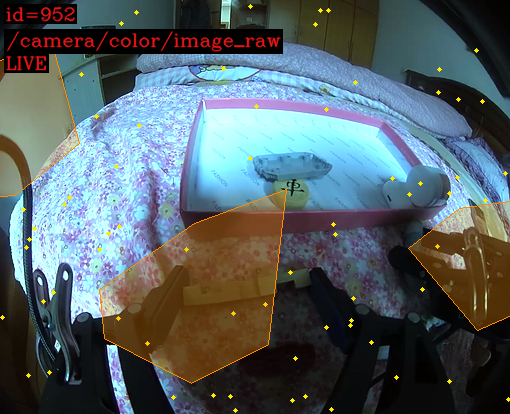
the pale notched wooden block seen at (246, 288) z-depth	0.107 m.
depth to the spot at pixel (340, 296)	0.080 m.
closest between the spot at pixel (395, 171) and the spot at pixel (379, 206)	The spot at pixel (379, 206).
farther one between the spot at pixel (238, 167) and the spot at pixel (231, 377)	The spot at pixel (238, 167).
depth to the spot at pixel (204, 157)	0.181 m.
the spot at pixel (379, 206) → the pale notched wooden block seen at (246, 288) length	0.153 m.
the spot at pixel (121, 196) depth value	0.149 m.
